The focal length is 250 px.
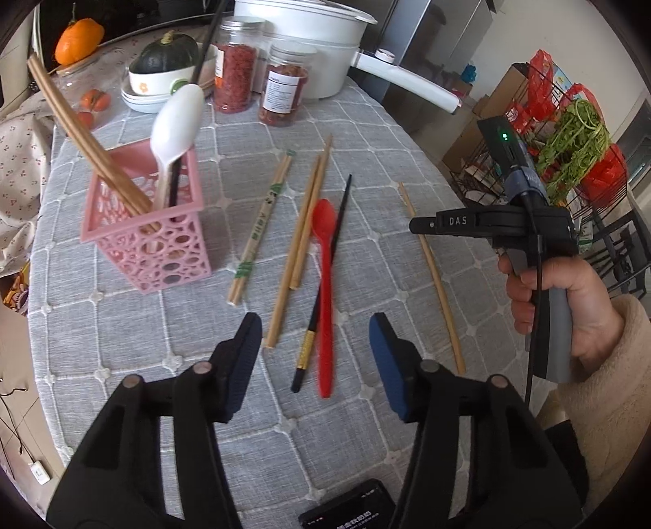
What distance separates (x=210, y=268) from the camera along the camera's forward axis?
7.52 inches

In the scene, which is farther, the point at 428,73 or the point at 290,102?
the point at 428,73

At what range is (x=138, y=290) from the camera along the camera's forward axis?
0.168 metres

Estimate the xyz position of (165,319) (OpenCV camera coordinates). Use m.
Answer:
(-0.122, 0.052, 0.175)

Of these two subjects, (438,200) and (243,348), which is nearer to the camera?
(243,348)

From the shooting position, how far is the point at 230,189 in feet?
0.815

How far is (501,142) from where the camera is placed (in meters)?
0.136

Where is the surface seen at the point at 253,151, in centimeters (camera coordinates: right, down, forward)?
(-7.4, -12.8, 28.3)

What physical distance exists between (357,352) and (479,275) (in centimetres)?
20.3

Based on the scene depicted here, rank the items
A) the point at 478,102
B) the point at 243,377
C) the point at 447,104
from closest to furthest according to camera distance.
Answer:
the point at 243,377
the point at 447,104
the point at 478,102

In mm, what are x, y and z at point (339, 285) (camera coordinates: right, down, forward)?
(23, 27, 229)

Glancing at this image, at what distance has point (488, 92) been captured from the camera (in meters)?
1.647

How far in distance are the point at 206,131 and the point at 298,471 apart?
0.385 meters

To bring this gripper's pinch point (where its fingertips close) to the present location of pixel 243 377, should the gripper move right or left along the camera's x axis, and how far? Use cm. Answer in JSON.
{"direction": "left", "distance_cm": 2.6}

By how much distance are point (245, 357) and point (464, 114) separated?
7.969ft

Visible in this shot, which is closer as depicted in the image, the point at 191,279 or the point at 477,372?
the point at 191,279

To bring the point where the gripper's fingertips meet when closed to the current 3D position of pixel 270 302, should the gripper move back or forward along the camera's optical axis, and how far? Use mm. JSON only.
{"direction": "forward", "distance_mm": 75}

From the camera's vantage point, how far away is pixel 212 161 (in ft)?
0.855

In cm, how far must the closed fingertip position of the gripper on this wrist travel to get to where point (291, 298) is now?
8.2

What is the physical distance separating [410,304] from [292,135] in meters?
0.261

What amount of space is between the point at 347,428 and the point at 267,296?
5.13 inches

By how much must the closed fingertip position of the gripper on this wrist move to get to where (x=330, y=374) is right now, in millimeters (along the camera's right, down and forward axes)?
(13, 59, 52)

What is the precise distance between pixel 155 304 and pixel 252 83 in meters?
0.313

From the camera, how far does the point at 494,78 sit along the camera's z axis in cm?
149.6

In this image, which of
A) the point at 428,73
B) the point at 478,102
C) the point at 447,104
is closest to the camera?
the point at 447,104

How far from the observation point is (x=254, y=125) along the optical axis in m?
0.308

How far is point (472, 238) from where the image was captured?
306 mm
